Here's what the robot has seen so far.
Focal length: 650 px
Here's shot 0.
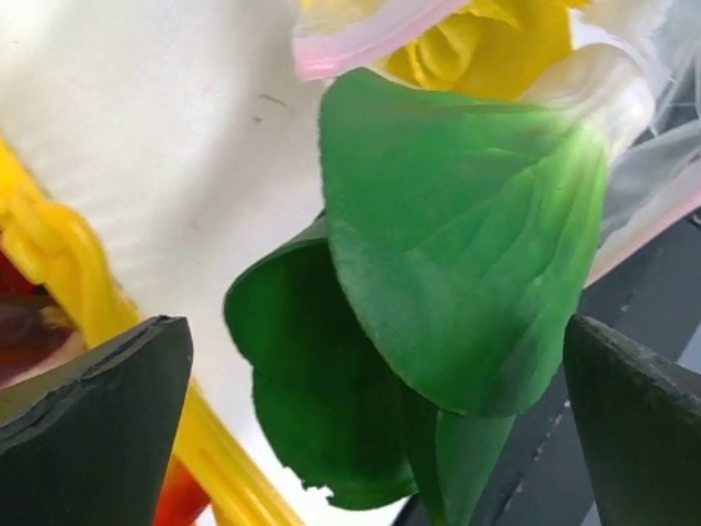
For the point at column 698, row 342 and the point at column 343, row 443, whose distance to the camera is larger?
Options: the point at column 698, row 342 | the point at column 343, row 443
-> the point at column 698, row 342
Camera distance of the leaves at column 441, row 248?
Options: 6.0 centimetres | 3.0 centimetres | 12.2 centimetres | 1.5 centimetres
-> 12.2 centimetres
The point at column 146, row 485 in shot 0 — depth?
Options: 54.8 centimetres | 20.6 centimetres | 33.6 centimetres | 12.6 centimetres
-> 12.6 centimetres
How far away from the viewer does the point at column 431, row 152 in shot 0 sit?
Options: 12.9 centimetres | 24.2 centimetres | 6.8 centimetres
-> 12.9 centimetres
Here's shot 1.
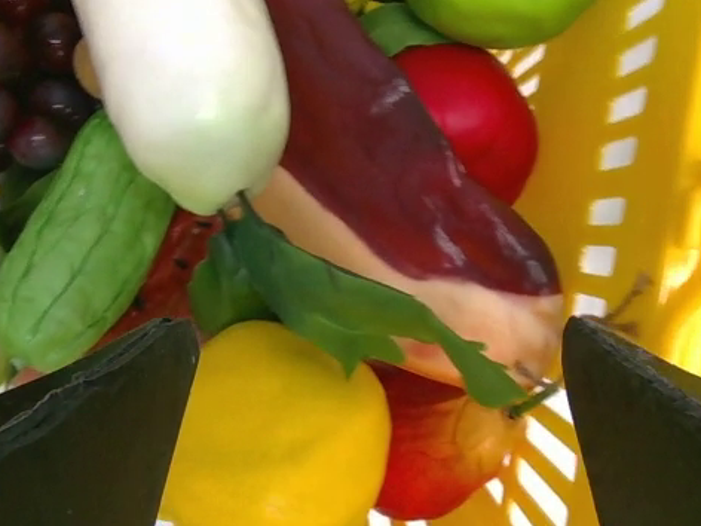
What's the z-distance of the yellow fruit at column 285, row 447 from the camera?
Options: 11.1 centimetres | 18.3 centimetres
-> 18.3 centimetres
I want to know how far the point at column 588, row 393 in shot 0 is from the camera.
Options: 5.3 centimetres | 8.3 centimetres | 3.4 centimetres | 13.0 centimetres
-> 13.0 centimetres
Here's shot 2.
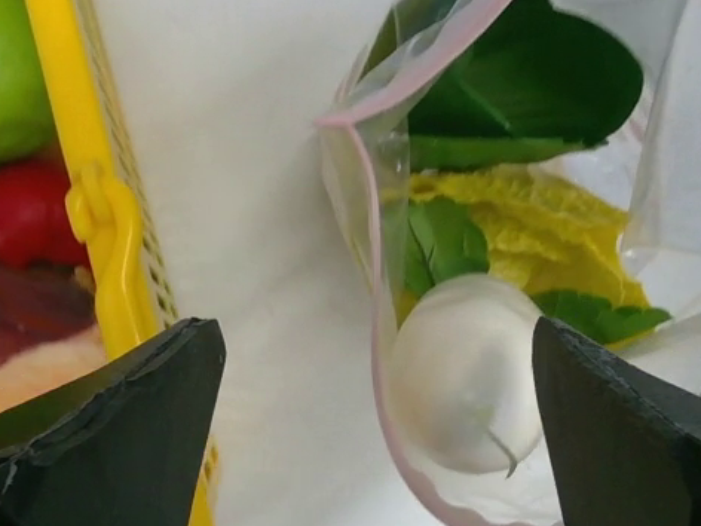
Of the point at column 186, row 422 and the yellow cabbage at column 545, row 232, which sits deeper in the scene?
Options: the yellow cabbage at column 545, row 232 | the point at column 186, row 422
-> the yellow cabbage at column 545, row 232
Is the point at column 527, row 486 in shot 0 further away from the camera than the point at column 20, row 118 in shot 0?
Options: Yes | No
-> Yes
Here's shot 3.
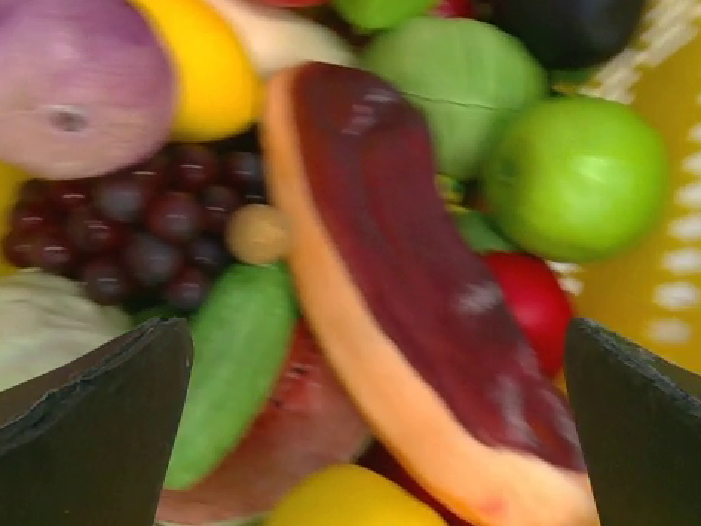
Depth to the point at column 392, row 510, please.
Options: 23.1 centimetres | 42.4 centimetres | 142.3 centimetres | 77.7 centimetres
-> 23.1 centimetres
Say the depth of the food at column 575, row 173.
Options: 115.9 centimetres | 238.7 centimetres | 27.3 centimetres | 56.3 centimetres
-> 27.3 centimetres
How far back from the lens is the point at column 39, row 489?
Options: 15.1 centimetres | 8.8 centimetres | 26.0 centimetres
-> 8.8 centimetres
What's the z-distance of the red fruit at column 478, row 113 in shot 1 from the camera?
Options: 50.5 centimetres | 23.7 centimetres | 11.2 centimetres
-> 23.7 centimetres
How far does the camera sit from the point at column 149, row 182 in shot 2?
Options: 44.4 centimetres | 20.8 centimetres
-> 44.4 centimetres
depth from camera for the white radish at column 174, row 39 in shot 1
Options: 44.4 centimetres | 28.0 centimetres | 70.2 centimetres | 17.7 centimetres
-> 17.7 centimetres
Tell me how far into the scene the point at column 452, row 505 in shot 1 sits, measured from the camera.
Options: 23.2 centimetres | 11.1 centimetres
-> 23.2 centimetres
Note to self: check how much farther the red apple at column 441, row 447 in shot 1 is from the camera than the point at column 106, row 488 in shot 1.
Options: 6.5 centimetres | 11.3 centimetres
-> 11.3 centimetres
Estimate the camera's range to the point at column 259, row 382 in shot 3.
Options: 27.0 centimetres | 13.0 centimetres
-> 27.0 centimetres
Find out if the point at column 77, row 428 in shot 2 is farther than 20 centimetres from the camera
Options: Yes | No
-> No
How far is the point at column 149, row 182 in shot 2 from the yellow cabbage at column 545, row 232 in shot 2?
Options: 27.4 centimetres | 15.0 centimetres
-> 27.4 centimetres
